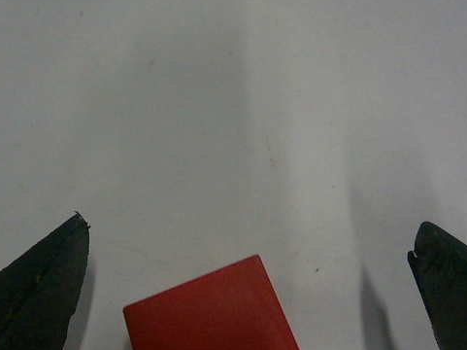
Measure how far the magnetic block @ (213, 319) is from the gripper's fingertips. Roughly is fine.
=> 24 mm
